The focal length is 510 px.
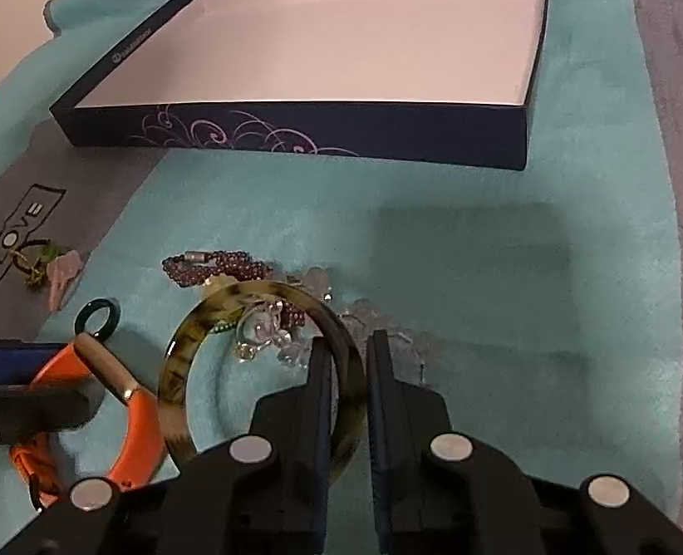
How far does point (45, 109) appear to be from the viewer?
0.376 meters

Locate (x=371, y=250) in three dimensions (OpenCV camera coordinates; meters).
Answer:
(0.011, -0.010, 0.190)

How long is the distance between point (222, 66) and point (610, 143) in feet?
0.819

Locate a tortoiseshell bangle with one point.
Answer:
(184, 367)

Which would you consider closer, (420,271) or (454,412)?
(454,412)

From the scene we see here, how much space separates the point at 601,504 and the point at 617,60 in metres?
0.242

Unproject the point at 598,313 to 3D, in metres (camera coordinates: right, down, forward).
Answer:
(0.082, 0.013, 0.148)

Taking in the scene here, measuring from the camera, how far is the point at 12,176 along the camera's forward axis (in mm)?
316

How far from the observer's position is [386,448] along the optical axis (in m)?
0.083

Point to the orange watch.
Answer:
[142, 429]

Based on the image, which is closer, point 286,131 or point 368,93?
point 286,131

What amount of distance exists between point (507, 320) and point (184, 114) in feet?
0.608

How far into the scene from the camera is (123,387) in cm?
15.4

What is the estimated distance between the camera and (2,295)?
0.766 ft

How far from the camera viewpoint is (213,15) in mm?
386

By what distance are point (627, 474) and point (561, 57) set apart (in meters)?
0.213

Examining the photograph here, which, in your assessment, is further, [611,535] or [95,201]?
[95,201]

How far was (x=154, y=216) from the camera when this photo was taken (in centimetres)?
23.9

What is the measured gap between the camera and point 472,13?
280 mm

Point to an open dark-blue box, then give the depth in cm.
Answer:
(292, 135), 22.7 cm
